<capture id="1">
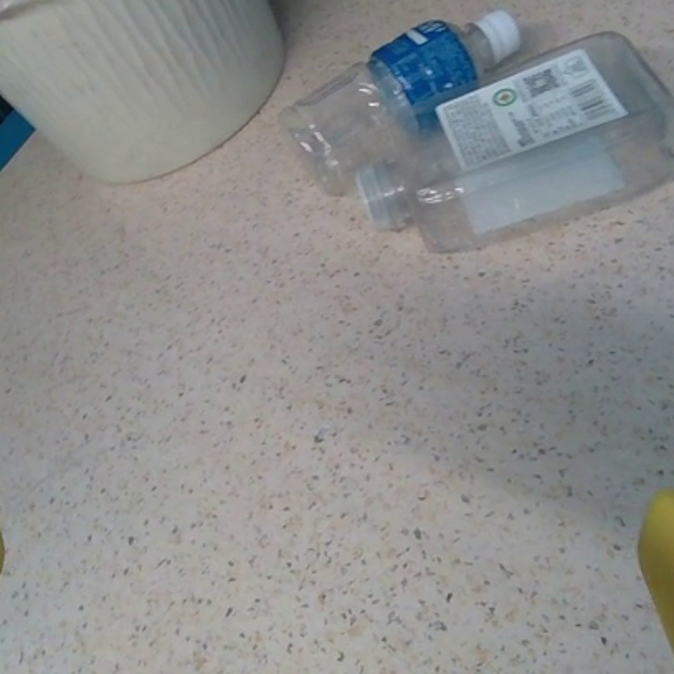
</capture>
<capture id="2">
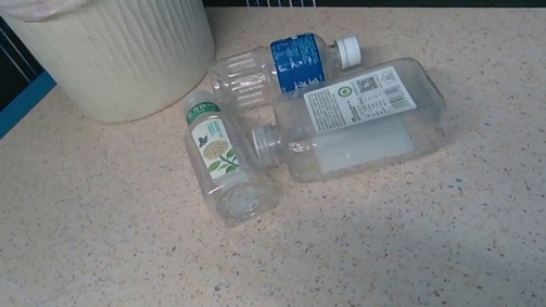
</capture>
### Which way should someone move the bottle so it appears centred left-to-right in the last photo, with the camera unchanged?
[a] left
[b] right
[a]

